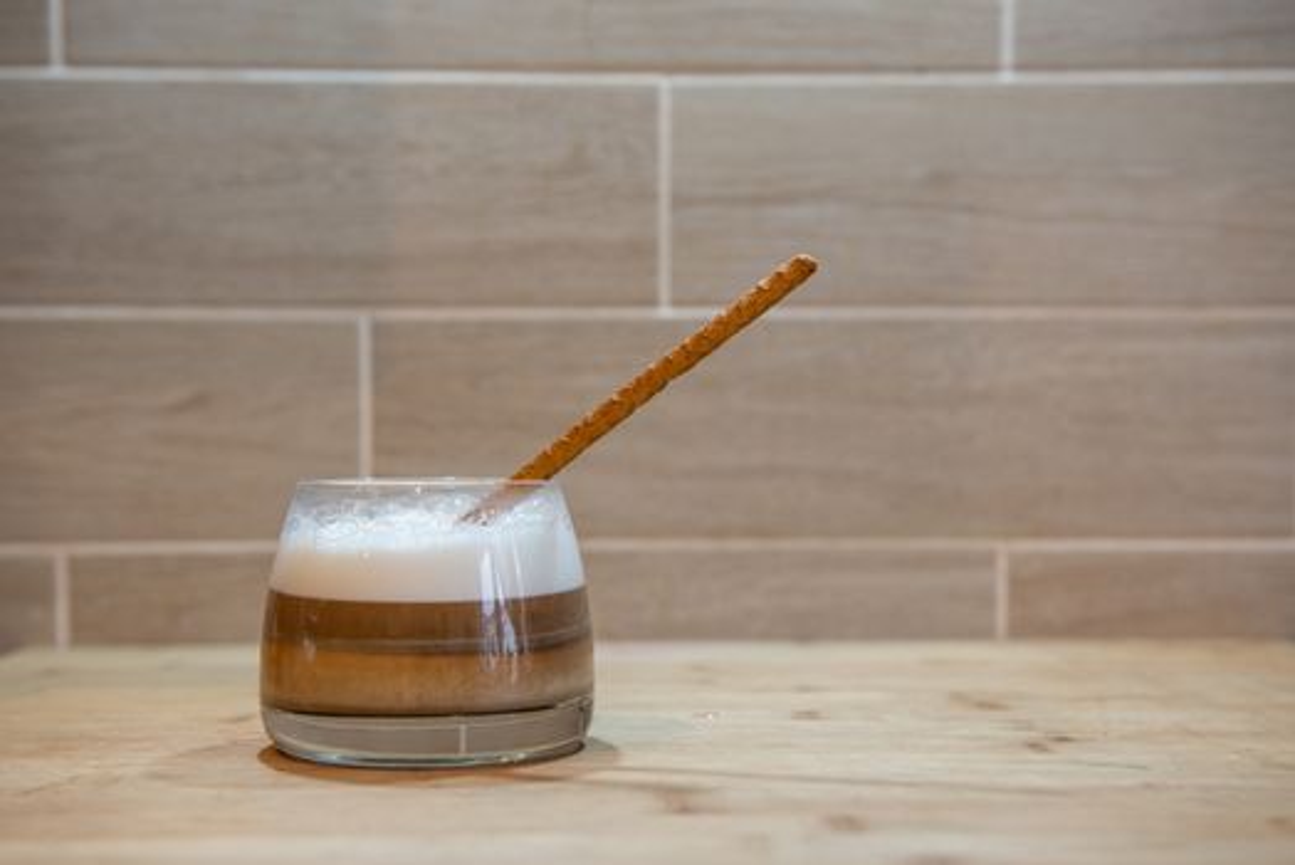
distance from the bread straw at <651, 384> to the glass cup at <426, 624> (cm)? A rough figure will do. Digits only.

9

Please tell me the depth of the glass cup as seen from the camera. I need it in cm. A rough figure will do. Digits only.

54

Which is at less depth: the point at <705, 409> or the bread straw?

bread straw

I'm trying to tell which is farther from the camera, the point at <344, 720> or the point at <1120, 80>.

point at <1120, 80>

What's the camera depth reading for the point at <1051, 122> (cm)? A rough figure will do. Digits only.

81

